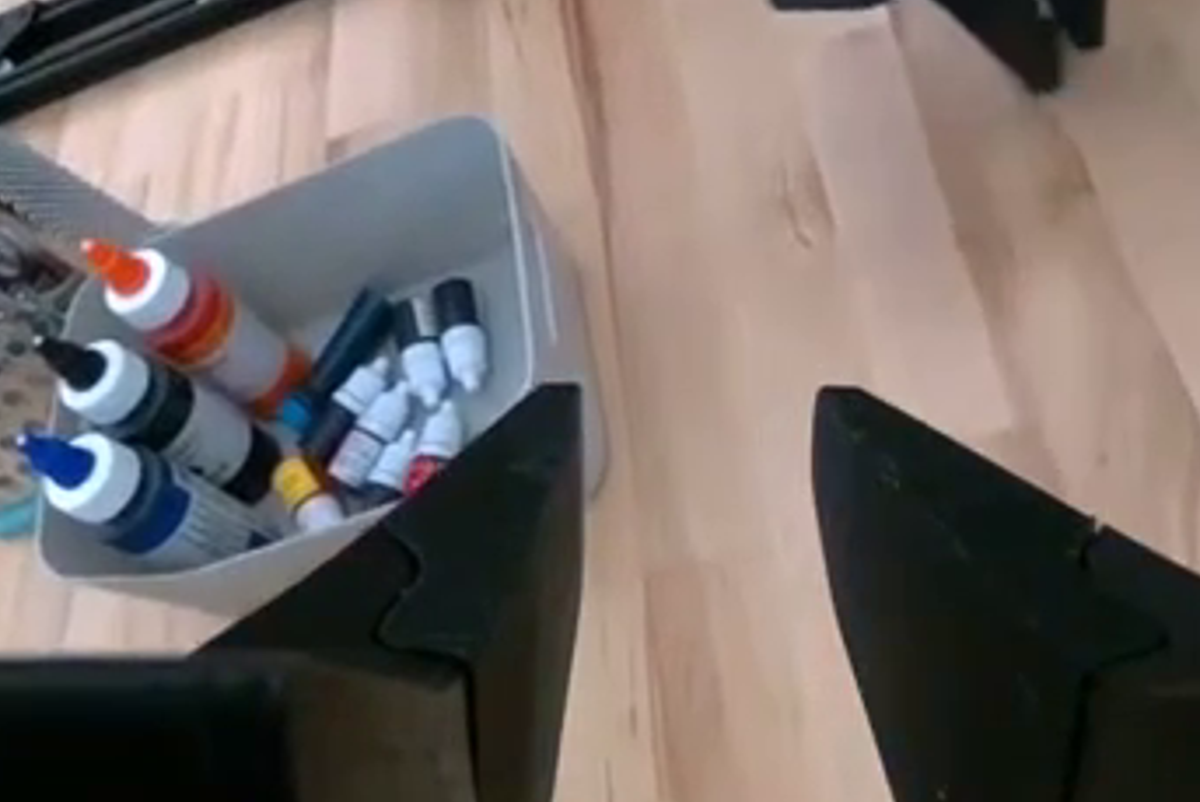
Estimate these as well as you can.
### How wide do my fingers need to spread to hold the small bottle at pixel 166,302? Measure in centimetres. Return JSON.
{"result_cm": 3.4}

